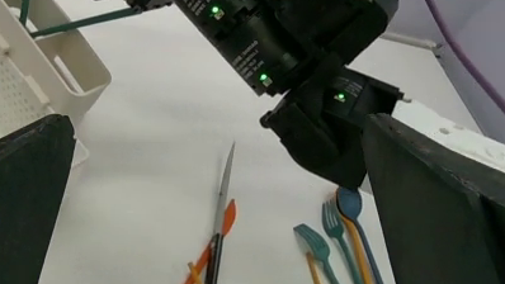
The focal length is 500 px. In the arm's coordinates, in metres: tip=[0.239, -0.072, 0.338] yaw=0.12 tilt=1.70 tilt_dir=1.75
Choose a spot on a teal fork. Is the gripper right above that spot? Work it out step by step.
Teal fork: pixel (311, 244)
Where the gripper would land: below the image
Offset right in the image ≈ 0.255 m
Offset up in the image ≈ 0.173 m
Image right, in the arm's axes = (cos(yaw), sin(yaw)) = (cos(0.12), sin(0.12)) = (0.993, 0.120)
Image up, in the arm's axes = (-sin(yaw), cos(yaw)) = (-0.120, 0.993)
Move = offset right × image right + offset up × image up = 0.255 × (0.993, 0.120) + 0.173 × (-0.120, 0.993) = (0.232, 0.202) m
Target = tip + move = (0.239, -0.072) + (0.232, 0.202) = (0.471, 0.130) m
Length of the move = √(0.232² + 0.202²) = 0.308 m
Lined up (within 0.02 m)? 0.308 ≥ 0.02, so no
